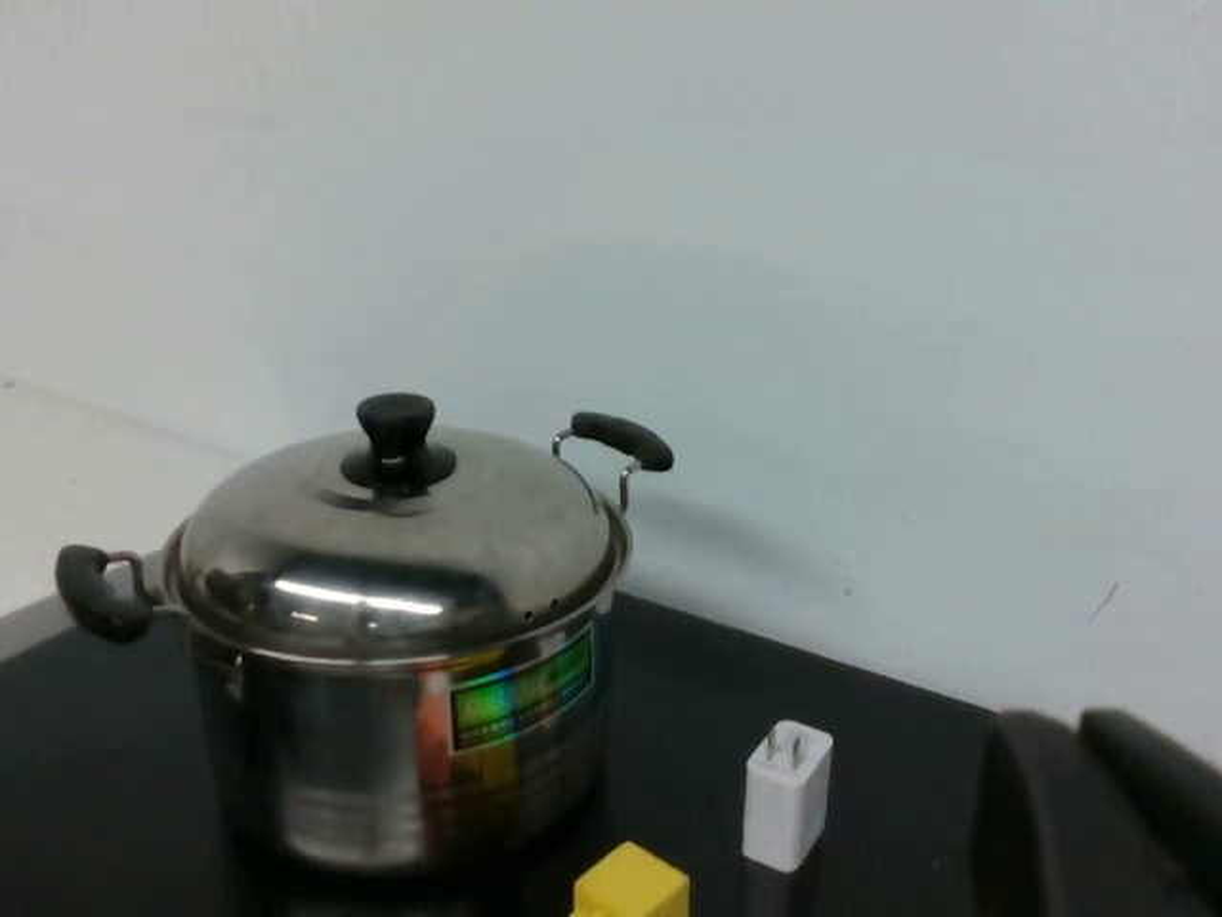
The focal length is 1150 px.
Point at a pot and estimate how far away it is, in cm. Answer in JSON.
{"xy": [384, 747], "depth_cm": 51.2}
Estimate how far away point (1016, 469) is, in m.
0.65
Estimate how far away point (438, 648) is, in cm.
49.3
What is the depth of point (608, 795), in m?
0.61
